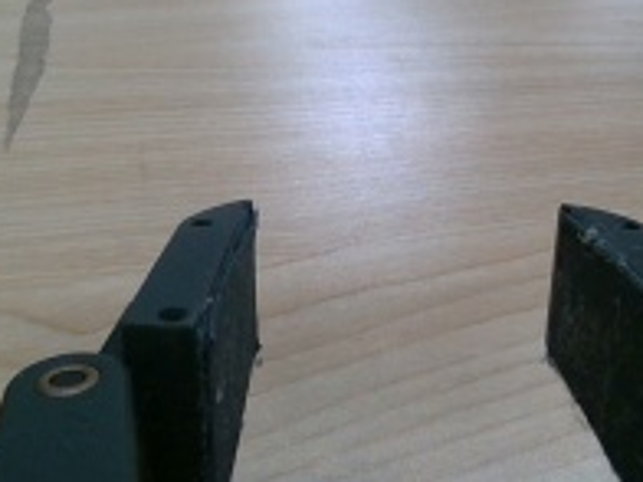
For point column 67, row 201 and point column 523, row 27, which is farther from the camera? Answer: Point column 523, row 27.
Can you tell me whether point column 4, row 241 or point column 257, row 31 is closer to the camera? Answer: Point column 4, row 241.
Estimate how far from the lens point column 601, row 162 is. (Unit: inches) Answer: 7.7 inches.
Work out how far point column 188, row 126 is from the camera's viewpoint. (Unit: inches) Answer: 7.8 inches.
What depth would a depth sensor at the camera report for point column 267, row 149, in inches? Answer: 7.6 inches.
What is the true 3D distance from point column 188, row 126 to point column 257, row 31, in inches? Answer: 2.2 inches.
